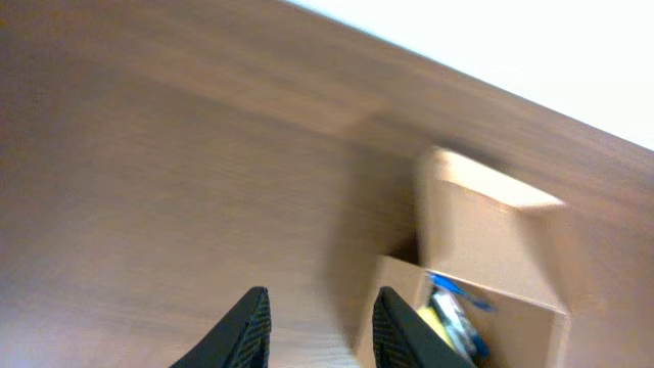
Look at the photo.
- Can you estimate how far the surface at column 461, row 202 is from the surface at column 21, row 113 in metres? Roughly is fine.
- I'd say 0.48 meters.
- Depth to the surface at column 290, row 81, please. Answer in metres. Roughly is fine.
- Approximately 0.41 meters.
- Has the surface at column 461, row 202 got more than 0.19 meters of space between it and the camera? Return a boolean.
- true
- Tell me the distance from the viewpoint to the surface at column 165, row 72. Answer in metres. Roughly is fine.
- Close to 0.37 meters.
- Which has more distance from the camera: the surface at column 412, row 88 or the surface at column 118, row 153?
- The surface at column 412, row 88 is further.
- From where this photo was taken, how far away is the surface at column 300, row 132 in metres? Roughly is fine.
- I'd estimate 0.41 meters.
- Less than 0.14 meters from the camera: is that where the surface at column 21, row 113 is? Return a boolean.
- false
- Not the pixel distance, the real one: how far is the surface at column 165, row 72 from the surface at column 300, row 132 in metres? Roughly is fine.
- My estimate is 0.17 meters.
